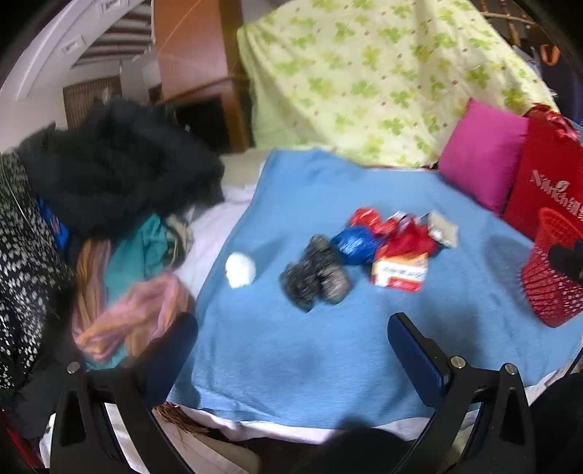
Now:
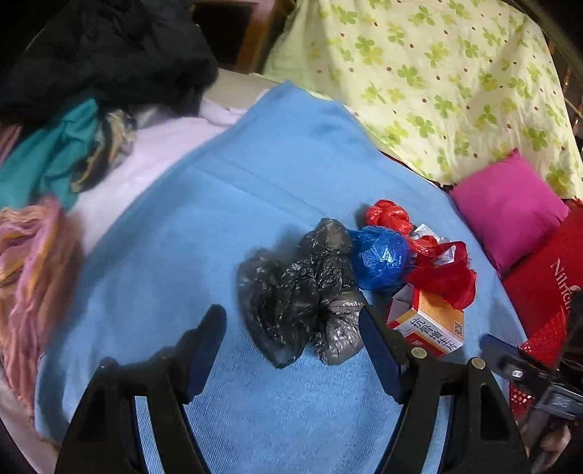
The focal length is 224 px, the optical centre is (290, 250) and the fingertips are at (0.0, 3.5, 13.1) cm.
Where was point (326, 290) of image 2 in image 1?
[321, 269]
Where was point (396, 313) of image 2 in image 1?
[375, 270]
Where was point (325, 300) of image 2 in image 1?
[322, 273]
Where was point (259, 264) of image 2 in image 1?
[289, 269]
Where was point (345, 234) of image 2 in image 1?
[325, 240]
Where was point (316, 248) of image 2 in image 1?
[310, 251]
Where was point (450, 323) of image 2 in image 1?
[411, 262]
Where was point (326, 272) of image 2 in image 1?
[316, 261]
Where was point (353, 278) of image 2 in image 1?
[338, 259]
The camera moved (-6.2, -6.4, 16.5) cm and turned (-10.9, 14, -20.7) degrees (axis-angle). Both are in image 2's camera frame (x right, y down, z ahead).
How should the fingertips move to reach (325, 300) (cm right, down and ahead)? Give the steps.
Match in image 1: (322, 273)
Lens distortion: small
Corrected for the turn = (322, 273) rotated by (10.9, -14, 20.7) degrees = (265, 231)
Parallax in y = 231 − 300 = -69 px
Pixels from centre = 231 − 250 = -19 px
Depth = (focal length × move down − pixels from centre × move ahead) ÷ parallax = (224 × (-6.4) − (-19) × 16.5) ÷ (-69) = (-1433.6 − (-313.5)) ÷ (-69) = -1120.1 ÷ (-69) = 16.2 cm
Right of the camera = (x − centre x) × depth ÷ focal length = (325 − 290) × 16.2 ÷ 224 = 2.5 cm
Down from the camera = (y − centre y) × depth ÷ focal length = (300 − 250) × 16.2 ÷ 224 = 3.6 cm
Offset = (right, down, depth) − fingertips = (2.5, 3.6, 16.2) − (0.0, 3.5, 13.1) = (2.5, 0.1, 3.1) cm
Between the fingers? no
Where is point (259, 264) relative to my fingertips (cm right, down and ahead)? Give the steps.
Match in image 1: (289, 269)
Lens distortion: small
Corrected for the turn = (289, 269) rotated by (10.9, -14, 20.7) degrees = (235, 215)
Parallax in y = 215 − 264 = -49 px
Pixels from centre = 215 − 250 = -35 px
Depth = (focal length × move down − pixels from centre × move ahead) ÷ parallax = (224 × (-6.4) − (-35) × 16.5) ÷ (-49) = (-1433.6 − (-577.5)) ÷ (-49) = -856.1 ÷ (-49) = 17.5 cm
Right of the camera = (x − centre x) × depth ÷ focal length = (259 − 290) × 17.5 ÷ 224 = -2.4 cm
Down from the camera = (y − centre y) × depth ÷ focal length = (264 − 250) × 17.5 ÷ 224 = 1.1 cm
Offset = (right, down, depth) − fingertips = (-2.4, 1.1, 17.5) − (0.0, 3.5, 13.1) = (-2.4, -2.4, 4.4) cm
Between the fingers? no
